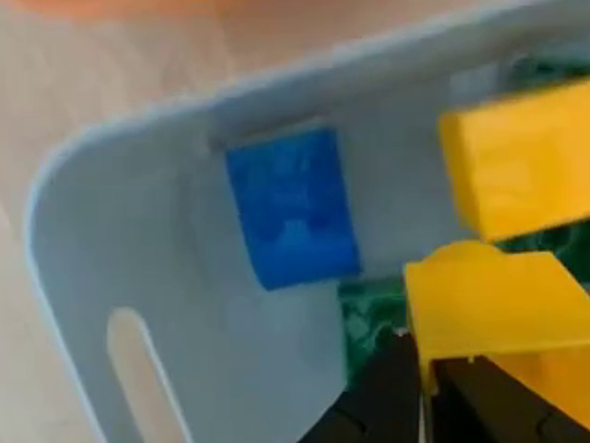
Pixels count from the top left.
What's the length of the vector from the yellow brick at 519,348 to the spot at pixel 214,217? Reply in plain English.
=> Measured in 3D, the distance from the yellow brick at 519,348 to the spot at pixel 214,217 is 12.9 cm.
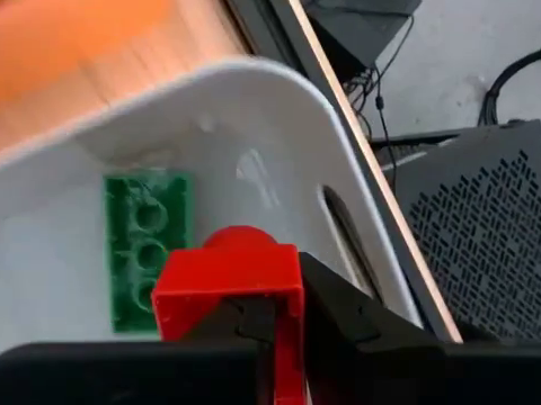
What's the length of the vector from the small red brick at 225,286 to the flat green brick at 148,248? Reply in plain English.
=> Measured in 3D, the distance from the small red brick at 225,286 to the flat green brick at 148,248 is 7.0 cm.
